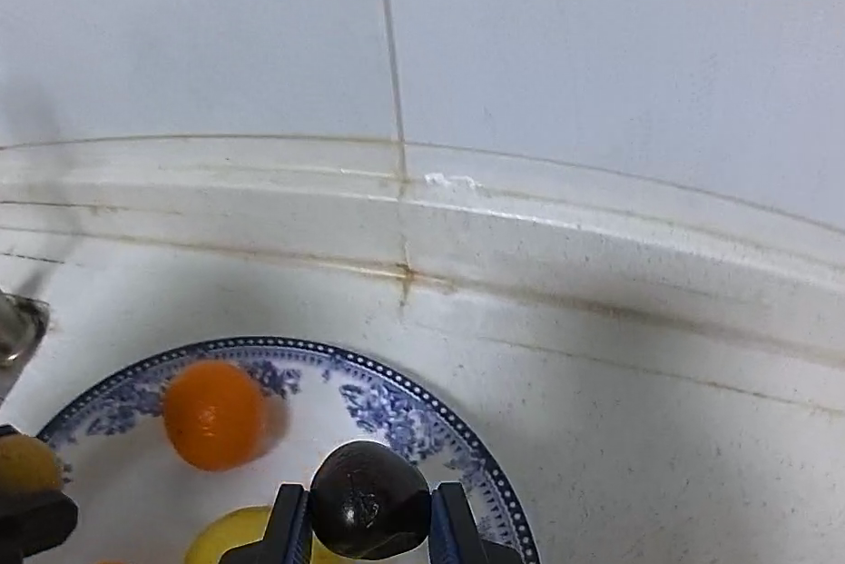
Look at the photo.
**will need to grip the dark purple fruit, how wide is it
(in inches) Digits only.**
1.0

**I want to know how far the white counter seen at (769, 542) is from the camera. (in inches) Digits only.**
6.4

**At what distance from the camera does the dark purple fruit appear? (in inches) Digits only.**
4.2

